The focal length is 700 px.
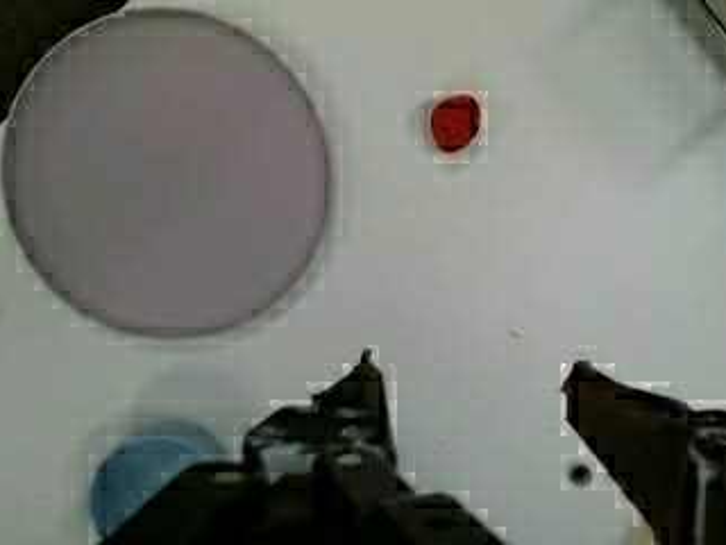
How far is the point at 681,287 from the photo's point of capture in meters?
0.542

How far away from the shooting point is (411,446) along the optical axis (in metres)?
0.530

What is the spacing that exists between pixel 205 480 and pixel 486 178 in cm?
46.0

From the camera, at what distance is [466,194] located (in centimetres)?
53.5

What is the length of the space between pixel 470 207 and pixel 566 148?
0.086 meters

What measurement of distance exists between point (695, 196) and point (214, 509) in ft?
1.750

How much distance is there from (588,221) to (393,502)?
0.483 meters

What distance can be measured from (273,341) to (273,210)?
0.100 meters

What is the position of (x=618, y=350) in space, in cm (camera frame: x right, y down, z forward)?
(19.4, 5.9, 53.8)

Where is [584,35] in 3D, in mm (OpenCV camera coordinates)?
(169, -182, 540)

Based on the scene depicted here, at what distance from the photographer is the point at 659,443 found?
139 millimetres

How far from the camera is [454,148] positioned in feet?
1.748

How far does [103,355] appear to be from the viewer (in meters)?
0.520

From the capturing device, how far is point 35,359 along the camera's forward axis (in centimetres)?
51.7

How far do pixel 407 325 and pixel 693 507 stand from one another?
407 mm

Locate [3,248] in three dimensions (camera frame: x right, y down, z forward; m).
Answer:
(-0.267, -0.018, 0.513)

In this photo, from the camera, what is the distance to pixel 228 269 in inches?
19.93

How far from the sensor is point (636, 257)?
54.0 centimetres
